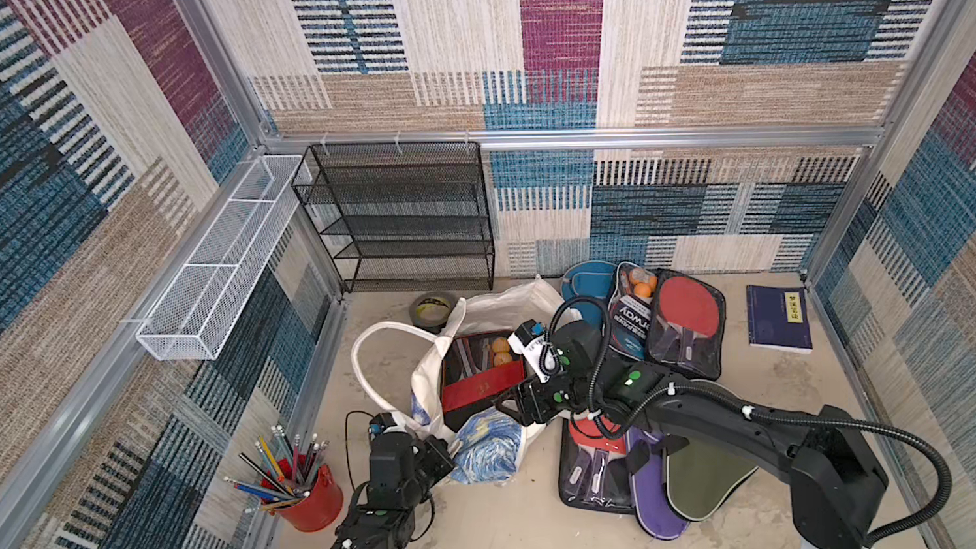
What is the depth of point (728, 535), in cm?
84.8
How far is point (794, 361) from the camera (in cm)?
107.2
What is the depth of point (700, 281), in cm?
116.7
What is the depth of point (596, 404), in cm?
63.9
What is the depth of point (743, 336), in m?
1.122
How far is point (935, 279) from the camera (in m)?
0.860
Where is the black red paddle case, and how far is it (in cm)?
(477, 367), 102.9 cm
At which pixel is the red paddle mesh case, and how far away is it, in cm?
(687, 326), 107.1 cm
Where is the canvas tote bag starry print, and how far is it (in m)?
(495, 448), 0.844 m
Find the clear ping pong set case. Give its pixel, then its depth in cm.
(636, 296), 112.3 cm
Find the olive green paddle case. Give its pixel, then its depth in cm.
(700, 476), 85.5 cm
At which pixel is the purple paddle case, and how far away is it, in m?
(657, 517), 0.833 m
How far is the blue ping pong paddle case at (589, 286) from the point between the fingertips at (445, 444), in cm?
48.5
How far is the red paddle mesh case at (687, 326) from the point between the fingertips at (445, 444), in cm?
55.6
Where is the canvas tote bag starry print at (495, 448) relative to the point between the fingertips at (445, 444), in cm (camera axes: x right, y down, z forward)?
9.9, -0.6, -5.9
